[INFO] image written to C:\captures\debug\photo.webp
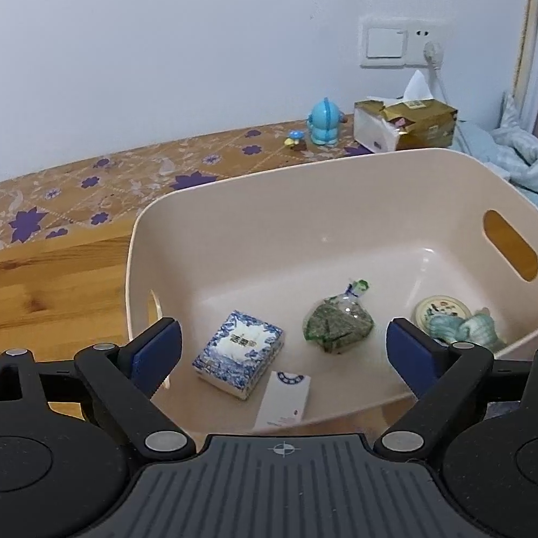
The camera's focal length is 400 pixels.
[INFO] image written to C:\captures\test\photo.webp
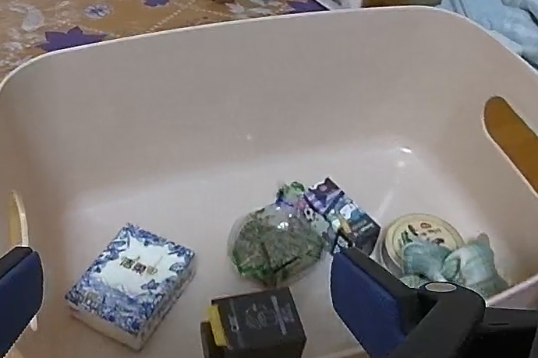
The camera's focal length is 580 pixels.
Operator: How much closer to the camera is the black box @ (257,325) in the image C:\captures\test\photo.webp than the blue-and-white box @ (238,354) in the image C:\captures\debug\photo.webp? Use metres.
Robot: 0.039 m
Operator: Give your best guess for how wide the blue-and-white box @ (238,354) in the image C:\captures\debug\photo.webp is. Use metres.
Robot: 0.051 m
